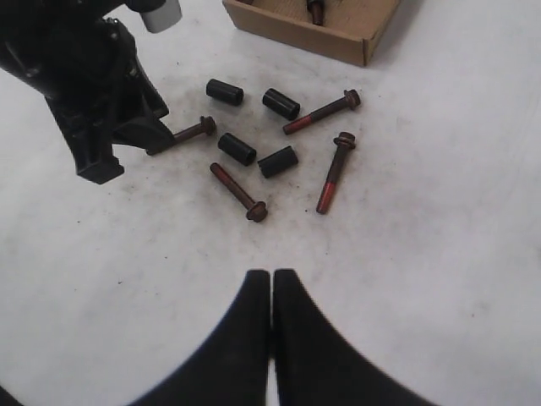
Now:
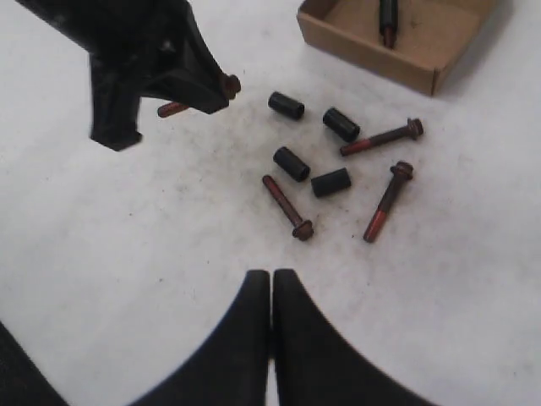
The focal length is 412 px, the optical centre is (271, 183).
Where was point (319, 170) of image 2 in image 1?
[265, 151]
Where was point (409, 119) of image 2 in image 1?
[345, 91]
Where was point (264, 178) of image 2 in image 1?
[211, 166]
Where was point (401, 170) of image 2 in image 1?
[344, 141]
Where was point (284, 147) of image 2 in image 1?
[227, 133]
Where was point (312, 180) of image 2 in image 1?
[259, 162]
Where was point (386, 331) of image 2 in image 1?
[349, 297]
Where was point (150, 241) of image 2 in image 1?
[101, 247]
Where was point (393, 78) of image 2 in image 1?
[325, 52]
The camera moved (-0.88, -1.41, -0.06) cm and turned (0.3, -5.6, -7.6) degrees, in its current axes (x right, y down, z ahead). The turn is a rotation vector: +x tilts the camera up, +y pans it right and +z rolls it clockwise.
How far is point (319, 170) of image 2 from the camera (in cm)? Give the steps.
In image 1: (265, 151)
Lens distortion: small
With the camera's turn undone = (265, 151) rotated by (-0.3, 5.6, 7.6) degrees = (309, 155)
Shift in y = 155 - 170 = -15 px
Pixels from centre = 155 - 183 = -28 px
Depth = (focal length * move down - pixels from centre * move ahead) / shift = (412 * (-1.41) - (-28) * (-0.06)) / (-15) = (-580.92 - 1.68) / (-15) = -582.6 / (-15) = 38.8 cm
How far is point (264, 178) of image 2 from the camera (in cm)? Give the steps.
In image 1: (211, 166)
Lens distortion: small
With the camera's turn undone = (211, 166) rotated by (-0.3, 5.6, 7.6) degrees = (254, 163)
Shift in y = 163 - 178 = -15 px
Pixels from centre = 163 - 183 = -20 px
Depth = (focal length * move down - pixels from centre * move ahead) / shift = (412 * (-1.41) - (-20) * (-0.06)) / (-15) = (-580.92 - 1.2) / (-15) = -582.12 / (-15) = 38.8 cm
